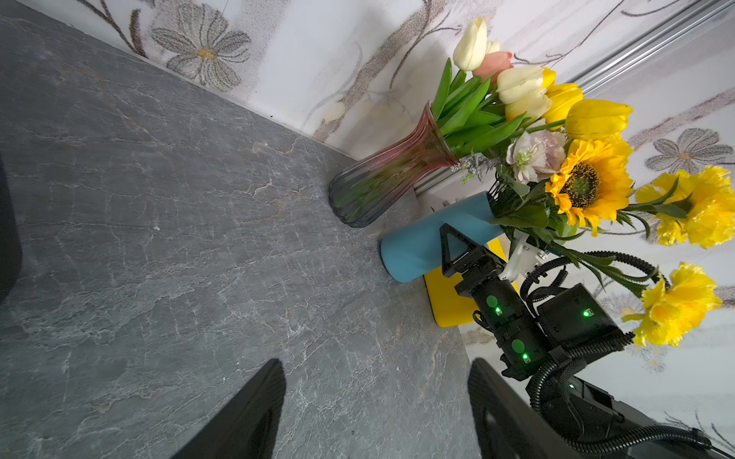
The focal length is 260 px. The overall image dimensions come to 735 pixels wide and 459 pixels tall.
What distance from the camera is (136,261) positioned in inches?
8.59

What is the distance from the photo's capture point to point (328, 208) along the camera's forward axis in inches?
17.06

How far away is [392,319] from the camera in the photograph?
0.45 m

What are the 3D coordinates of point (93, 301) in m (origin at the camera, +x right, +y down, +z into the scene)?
(-0.209, 0.052, 0.191)

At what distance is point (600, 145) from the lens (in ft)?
0.85

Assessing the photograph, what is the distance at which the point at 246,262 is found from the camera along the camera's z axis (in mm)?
290

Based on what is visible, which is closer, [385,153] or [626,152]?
[626,152]

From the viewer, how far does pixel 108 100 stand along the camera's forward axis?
0.25 metres

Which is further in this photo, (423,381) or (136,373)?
(423,381)

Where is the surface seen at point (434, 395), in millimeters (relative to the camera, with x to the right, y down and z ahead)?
(108, 281, 456)

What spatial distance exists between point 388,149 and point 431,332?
357mm

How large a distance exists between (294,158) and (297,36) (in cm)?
15.6

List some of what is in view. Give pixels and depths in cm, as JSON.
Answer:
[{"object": "blue vase", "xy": [414, 245], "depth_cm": 45.1}, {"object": "tulips", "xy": [517, 81], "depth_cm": 26.8}]

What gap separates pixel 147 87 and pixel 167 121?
39mm

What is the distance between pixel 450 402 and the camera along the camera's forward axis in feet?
1.59

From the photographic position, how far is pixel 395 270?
1.569 feet

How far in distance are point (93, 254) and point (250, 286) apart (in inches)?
4.91

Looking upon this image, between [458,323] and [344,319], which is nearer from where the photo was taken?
[344,319]
